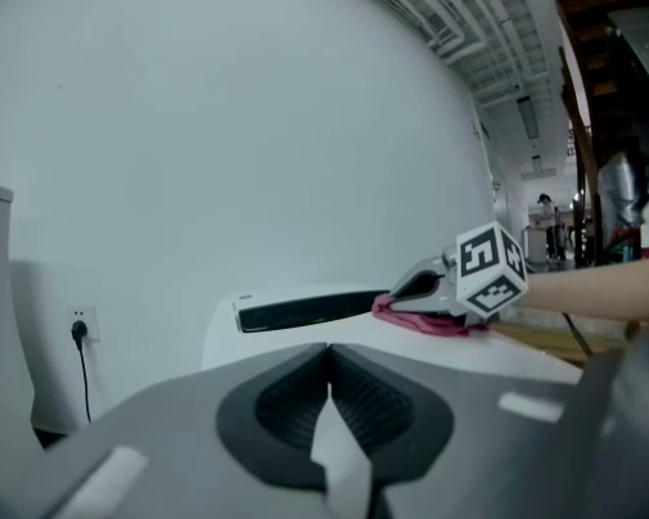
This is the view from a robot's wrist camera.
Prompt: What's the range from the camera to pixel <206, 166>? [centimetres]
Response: 39.4 centimetres

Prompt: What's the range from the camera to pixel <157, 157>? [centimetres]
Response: 33.2 centimetres

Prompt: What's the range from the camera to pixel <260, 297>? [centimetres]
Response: 31.8 centimetres

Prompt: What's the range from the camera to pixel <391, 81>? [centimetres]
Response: 74.4 centimetres

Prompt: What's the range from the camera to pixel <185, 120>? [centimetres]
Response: 35.2 centimetres

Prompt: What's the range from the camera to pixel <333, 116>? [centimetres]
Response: 57.2 centimetres

